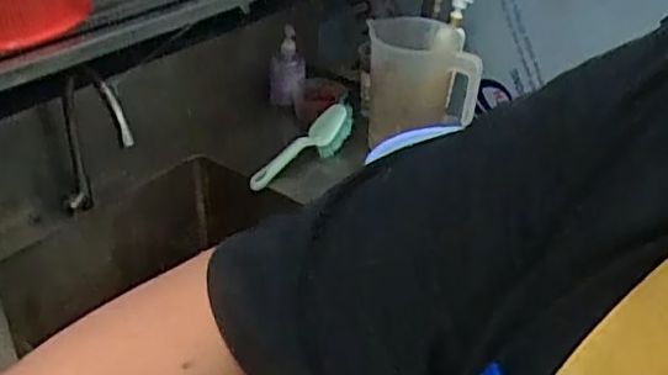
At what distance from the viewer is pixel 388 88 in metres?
1.216

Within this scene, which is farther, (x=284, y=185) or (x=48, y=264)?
(x=284, y=185)

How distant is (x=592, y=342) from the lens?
20.1cm

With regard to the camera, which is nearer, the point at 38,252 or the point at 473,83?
the point at 38,252

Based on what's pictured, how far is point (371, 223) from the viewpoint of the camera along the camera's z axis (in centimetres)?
29.7

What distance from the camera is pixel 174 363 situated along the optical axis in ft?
0.992

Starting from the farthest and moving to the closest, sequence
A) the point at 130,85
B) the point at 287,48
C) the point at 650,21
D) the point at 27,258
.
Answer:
1. the point at 650,21
2. the point at 287,48
3. the point at 130,85
4. the point at 27,258

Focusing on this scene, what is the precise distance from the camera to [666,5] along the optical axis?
169.4 cm

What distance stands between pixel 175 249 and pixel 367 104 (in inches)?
17.72

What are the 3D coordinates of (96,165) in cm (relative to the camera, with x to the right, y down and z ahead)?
(-42.2, -3.8, 123.9)

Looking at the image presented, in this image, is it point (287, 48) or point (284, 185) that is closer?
point (284, 185)

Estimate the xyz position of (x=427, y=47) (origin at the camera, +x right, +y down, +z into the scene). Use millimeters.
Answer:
(169, -254, 1262)

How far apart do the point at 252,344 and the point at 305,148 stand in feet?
3.099

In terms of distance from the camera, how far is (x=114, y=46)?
75.1 cm

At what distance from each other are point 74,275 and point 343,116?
1.783ft

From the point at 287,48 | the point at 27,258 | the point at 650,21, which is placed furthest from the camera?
the point at 650,21

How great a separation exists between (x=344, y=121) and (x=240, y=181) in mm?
229

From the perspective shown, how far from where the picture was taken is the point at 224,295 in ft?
1.080

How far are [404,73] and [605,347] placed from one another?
3.471 feet

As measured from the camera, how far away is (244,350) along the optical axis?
1.061 ft

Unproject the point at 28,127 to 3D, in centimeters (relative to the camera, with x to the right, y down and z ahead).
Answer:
(-47.1, -9.2, 107.5)

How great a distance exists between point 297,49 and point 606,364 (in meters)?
1.336

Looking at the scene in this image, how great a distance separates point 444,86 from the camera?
1.314m
